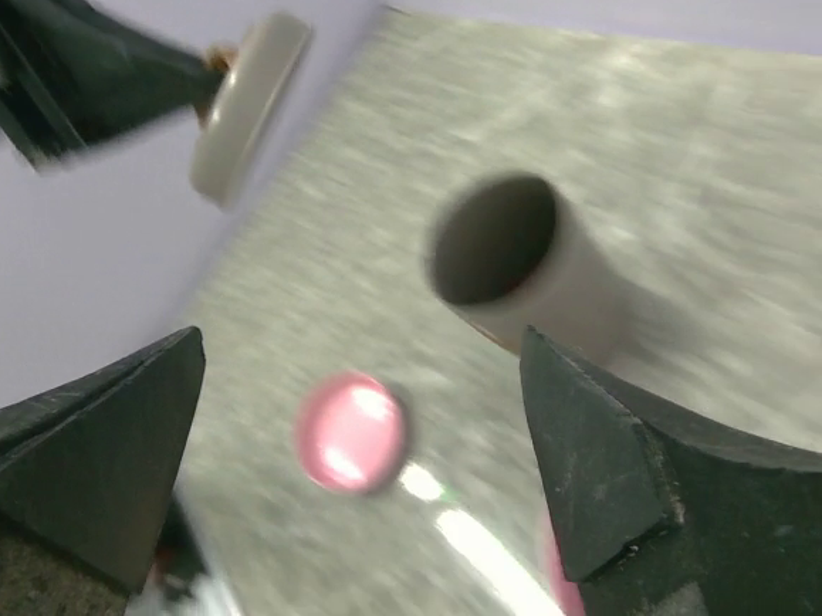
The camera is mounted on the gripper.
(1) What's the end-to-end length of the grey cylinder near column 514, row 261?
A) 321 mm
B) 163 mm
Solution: B)
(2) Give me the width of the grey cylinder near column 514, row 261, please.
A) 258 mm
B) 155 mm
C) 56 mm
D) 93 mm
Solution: D)
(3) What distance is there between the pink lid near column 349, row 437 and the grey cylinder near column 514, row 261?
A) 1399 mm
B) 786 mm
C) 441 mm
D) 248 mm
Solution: D)
